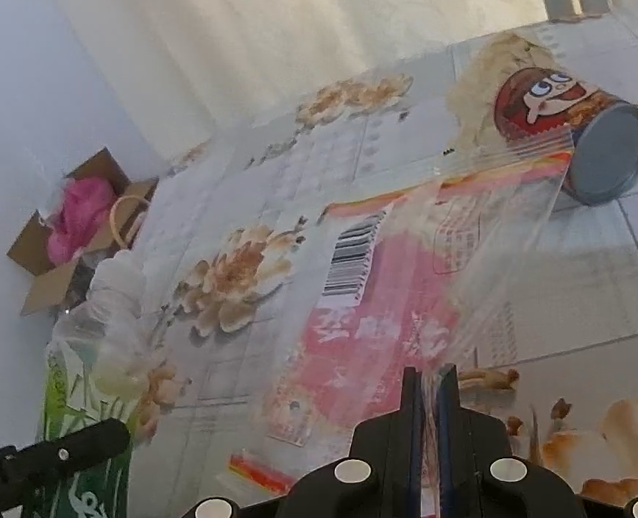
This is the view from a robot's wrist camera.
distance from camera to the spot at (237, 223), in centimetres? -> Roughly 44.1 cm.
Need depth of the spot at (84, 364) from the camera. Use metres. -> Estimated at 0.221 m.
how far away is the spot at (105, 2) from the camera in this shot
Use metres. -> Approximately 1.080 m.
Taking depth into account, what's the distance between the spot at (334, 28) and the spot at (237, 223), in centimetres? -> My estimate is 84.8 cm.
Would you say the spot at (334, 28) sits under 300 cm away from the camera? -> Yes
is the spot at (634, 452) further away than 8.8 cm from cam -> Yes
